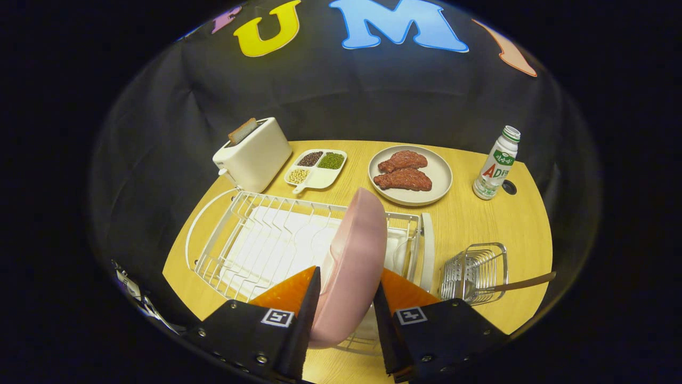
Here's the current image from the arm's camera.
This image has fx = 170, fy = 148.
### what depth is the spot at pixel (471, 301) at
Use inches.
6 inches

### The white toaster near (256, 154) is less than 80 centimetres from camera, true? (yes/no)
Yes

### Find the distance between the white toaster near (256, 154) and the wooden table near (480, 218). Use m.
0.56 metres

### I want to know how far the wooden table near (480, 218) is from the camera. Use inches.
11 inches

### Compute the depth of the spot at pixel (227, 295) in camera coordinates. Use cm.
24 centimetres

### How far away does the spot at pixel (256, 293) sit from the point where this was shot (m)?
0.24 metres

